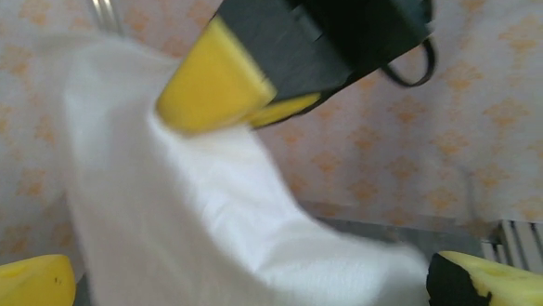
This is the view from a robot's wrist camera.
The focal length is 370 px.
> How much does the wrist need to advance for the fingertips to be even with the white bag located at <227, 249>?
around 0.8 cm
